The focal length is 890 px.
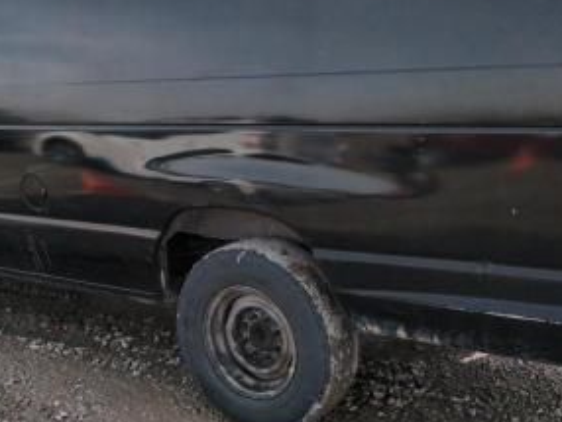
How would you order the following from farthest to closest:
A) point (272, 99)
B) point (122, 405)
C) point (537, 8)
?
point (122, 405) → point (272, 99) → point (537, 8)

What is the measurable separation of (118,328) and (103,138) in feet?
4.80

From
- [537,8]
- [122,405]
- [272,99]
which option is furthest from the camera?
[122,405]

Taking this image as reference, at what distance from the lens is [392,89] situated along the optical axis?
120 inches

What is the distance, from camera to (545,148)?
9.20 ft

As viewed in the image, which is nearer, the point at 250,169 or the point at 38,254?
the point at 250,169

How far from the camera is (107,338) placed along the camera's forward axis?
15.5 feet

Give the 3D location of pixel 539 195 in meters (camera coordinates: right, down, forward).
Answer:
(0.82, -0.05, 2.86)

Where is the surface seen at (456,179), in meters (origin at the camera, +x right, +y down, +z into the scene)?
(0.58, -0.11, 2.98)

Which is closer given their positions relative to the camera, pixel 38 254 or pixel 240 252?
pixel 240 252

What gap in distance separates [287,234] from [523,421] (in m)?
1.24

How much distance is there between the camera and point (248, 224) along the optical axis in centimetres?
357

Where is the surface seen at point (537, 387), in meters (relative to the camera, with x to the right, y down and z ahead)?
(1.12, 0.77, 3.97)

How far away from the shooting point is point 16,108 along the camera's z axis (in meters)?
4.08

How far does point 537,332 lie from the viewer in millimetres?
2970

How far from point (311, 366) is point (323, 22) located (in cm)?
129

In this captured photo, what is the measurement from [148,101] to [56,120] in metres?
0.56

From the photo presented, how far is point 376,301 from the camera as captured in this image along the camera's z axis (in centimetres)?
328

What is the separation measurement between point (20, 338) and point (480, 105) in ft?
9.82

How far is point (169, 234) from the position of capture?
12.4 ft

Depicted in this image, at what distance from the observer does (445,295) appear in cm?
313

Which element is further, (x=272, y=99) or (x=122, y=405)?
(x=122, y=405)

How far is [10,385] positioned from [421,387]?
191cm
